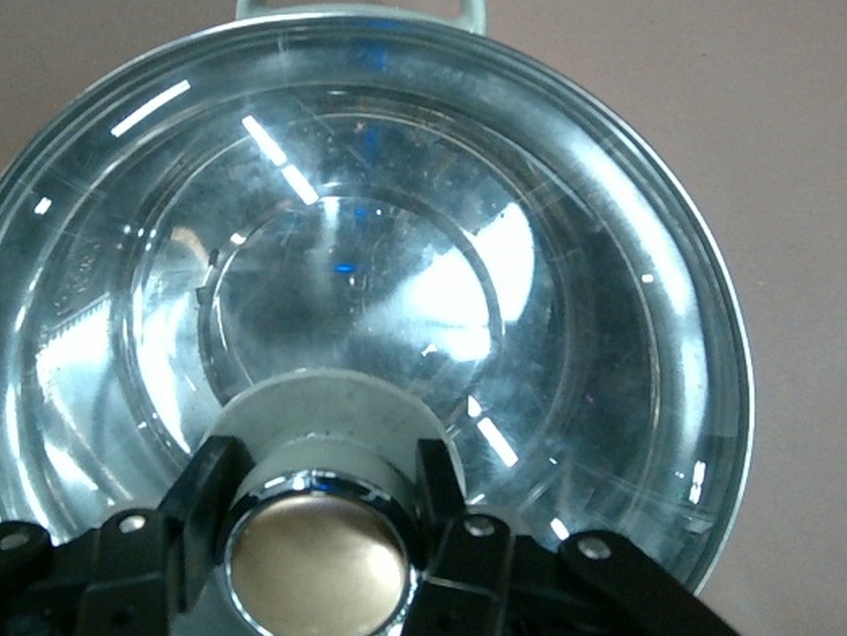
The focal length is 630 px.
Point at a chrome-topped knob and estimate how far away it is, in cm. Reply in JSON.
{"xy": [319, 550], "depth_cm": 13.1}
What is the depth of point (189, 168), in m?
0.203
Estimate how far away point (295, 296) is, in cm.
23.2
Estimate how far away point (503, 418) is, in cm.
22.7
